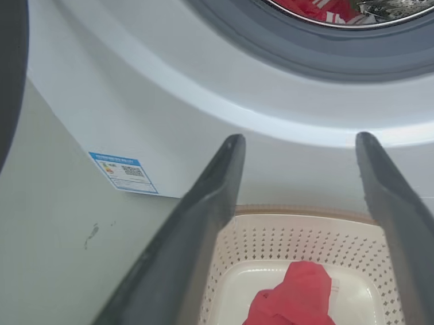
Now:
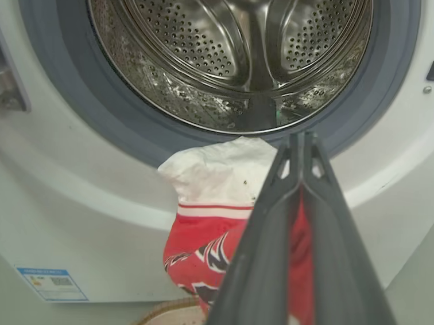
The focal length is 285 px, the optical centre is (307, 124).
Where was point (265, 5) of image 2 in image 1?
out of view
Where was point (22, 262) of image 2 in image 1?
[95, 147]
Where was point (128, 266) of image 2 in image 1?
[200, 164]
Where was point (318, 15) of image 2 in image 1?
out of view
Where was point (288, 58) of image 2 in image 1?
out of view
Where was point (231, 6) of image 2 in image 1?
out of view
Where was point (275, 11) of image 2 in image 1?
out of view
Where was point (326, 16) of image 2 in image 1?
out of view
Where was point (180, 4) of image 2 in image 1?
out of view
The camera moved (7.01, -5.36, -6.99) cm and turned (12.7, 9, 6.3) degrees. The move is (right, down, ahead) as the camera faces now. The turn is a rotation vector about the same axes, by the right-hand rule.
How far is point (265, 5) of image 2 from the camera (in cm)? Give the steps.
Same point in image 1: out of view, so can't triangulate
Estimated depth: about 59.8 cm
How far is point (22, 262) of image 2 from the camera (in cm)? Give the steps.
Same point in image 1: (95, 147)
Lens distortion: too large to triangulate
Estimated depth: about 37.3 cm
